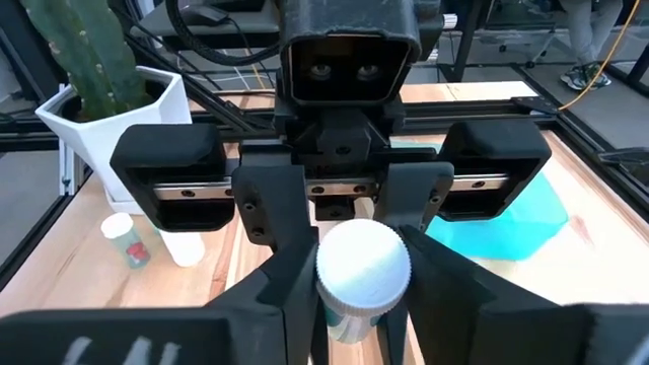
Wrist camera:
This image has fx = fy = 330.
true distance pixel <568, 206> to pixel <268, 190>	17 inches
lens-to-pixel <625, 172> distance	17 inches
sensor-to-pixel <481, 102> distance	23 inches
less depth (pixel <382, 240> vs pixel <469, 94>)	pixel <382, 240>
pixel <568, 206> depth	16 inches
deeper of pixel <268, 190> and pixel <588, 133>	pixel <588, 133>
